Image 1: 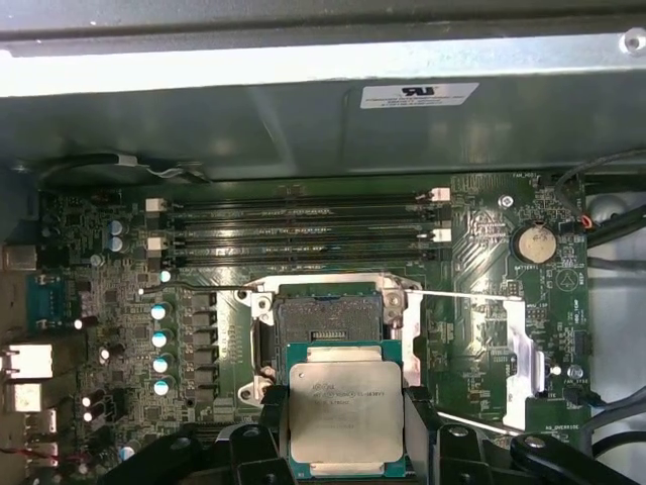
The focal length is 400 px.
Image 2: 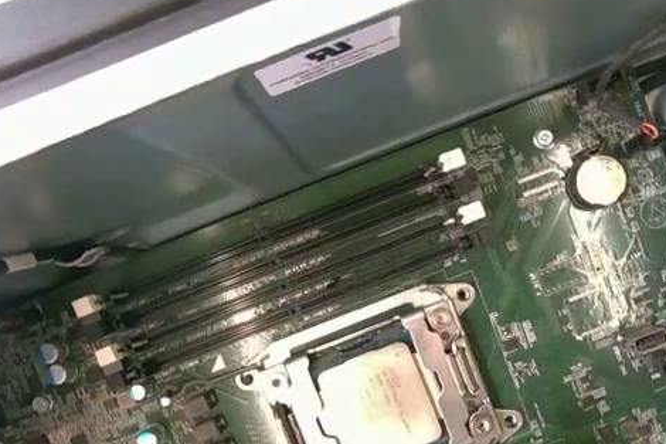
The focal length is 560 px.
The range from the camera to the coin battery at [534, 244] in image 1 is 21.2cm.
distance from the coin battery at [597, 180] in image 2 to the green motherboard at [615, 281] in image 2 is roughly 4.1cm
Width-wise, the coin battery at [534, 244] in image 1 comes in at 2.3cm.
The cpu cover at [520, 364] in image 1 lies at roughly 17.2cm from the camera.
